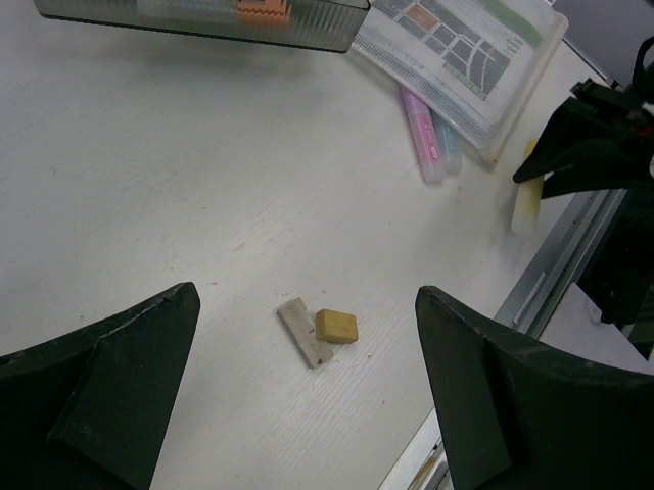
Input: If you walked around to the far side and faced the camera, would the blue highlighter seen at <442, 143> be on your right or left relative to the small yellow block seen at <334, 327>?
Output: Left.
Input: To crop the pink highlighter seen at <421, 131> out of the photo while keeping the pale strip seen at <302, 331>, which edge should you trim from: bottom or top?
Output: Top.
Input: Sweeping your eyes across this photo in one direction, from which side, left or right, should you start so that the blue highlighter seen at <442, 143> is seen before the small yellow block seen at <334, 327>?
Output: Right.
